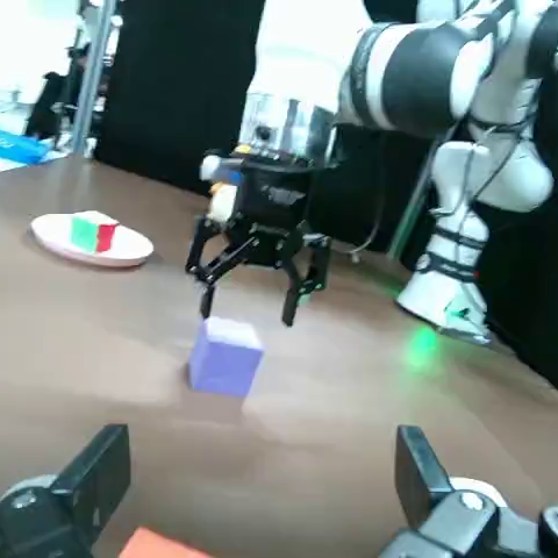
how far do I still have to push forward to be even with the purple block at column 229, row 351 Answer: 289 millimeters forward.
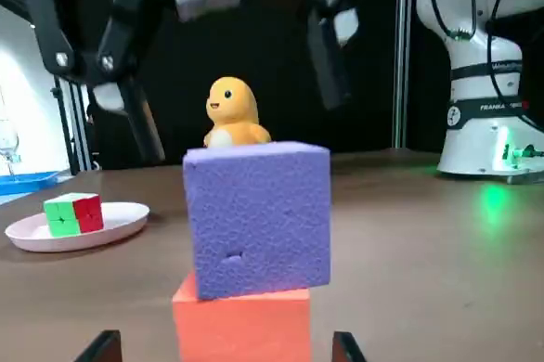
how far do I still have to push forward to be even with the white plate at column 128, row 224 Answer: 306 millimeters forward.
